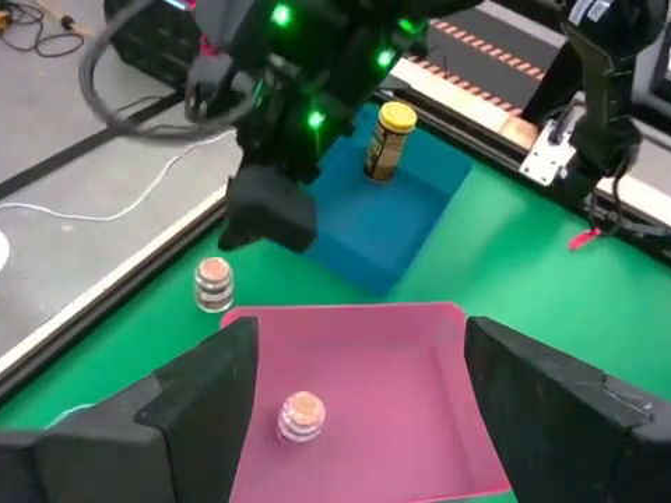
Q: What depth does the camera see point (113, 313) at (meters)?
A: 0.474
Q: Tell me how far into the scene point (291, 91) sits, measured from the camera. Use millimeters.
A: 293
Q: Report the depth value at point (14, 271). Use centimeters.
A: 137.4
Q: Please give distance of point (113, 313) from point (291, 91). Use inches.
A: 12.7
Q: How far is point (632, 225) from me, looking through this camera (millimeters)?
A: 712
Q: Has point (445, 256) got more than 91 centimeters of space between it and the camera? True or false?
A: False
